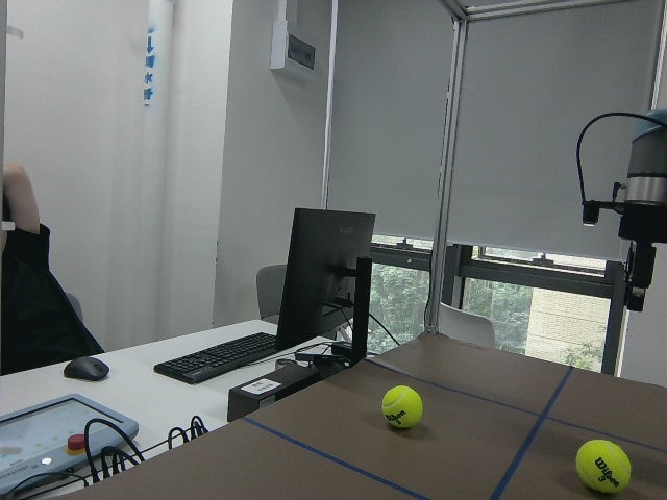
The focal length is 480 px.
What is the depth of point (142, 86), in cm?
256.2
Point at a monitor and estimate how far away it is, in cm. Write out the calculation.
Position in the image: (327, 273)
Opposite edges: (321, 335), (332, 210)
Apparent size = √((332 - 321)² + (335 - 210)²) = 125 px
Physical size ≈ 30.3 cm
Distance = focal length × physical size / apparent size = 480 × 30.3 / 125 = 116.4 cm
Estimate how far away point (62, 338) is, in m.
1.470
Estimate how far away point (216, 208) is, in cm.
237.6
